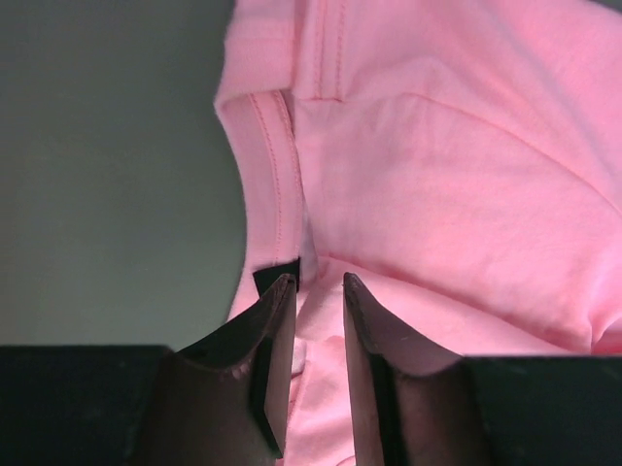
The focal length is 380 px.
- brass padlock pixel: No brass padlock in view.
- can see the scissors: No.
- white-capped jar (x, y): Not found.
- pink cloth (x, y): (x=437, y=176)
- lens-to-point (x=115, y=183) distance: 141 mm.
